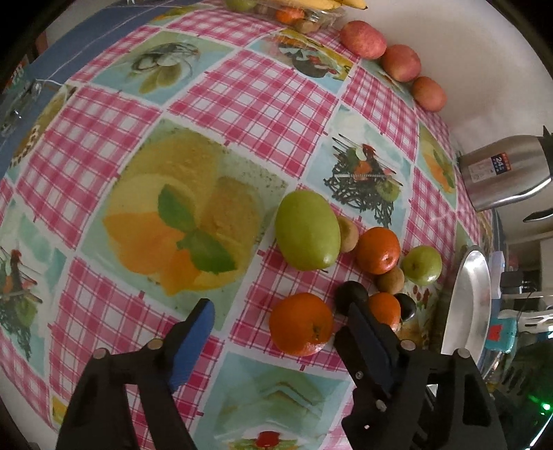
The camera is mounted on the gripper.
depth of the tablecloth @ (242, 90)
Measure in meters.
0.150 meters.

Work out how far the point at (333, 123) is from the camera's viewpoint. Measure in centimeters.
17.8 centimeters.

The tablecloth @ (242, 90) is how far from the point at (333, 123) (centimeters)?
9.2 centimeters.

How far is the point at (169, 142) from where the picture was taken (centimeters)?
12.6 centimeters.

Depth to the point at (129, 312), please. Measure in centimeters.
10.5 centimeters.

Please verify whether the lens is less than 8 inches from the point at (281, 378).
Yes.

